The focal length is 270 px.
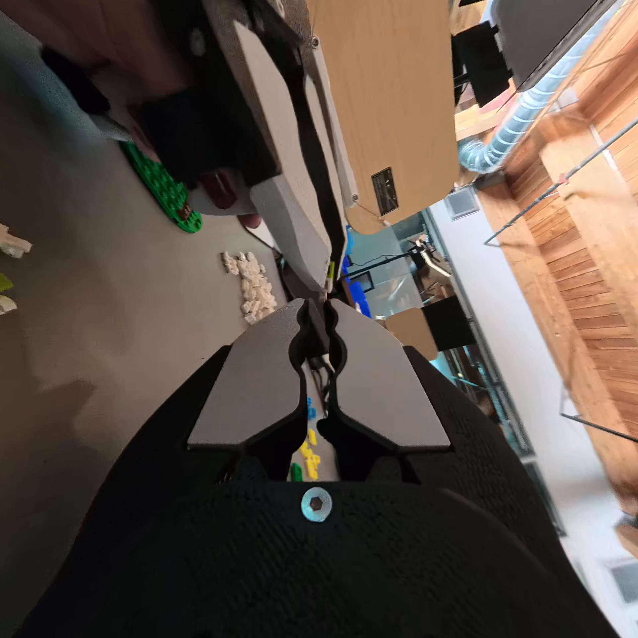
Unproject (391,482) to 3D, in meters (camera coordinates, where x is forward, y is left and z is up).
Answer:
(0.053, -0.014, -0.033)

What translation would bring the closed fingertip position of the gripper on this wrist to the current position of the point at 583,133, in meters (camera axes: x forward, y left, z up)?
(2.296, -2.408, 1.681)

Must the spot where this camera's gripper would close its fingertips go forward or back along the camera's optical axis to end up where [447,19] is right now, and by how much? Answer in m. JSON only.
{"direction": "forward", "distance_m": 0.240}

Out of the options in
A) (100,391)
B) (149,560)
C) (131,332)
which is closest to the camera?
(149,560)

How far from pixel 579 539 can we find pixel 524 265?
11.340ft

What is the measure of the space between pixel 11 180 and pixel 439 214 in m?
4.461

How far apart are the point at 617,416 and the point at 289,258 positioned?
16.163 ft

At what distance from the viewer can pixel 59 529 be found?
2.95 inches

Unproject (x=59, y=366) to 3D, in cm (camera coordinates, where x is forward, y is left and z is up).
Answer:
(8.9, 8.6, -1.6)

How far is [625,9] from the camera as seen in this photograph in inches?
57.24

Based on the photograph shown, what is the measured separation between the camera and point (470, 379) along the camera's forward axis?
387.2 cm

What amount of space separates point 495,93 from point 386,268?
3392 millimetres

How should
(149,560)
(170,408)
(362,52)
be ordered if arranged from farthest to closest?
(362,52)
(170,408)
(149,560)

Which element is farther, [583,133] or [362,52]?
[583,133]

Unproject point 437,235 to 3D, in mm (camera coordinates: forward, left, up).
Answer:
(3914, -1737, 1222)

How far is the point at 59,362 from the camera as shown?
0.293ft

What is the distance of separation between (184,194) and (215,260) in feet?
0.183

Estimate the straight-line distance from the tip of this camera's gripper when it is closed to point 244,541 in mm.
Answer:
110

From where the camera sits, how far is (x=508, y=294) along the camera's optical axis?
3618mm

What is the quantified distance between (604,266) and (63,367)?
3.521 meters

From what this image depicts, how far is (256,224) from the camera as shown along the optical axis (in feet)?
0.877

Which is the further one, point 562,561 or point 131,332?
point 131,332

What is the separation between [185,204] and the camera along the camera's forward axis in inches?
7.91

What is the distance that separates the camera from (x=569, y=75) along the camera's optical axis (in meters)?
1.771

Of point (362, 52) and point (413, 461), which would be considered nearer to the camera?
point (413, 461)

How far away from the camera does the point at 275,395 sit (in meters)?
0.076

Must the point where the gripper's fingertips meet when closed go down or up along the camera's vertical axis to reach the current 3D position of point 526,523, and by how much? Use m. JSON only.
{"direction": "down", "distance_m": 0.047}
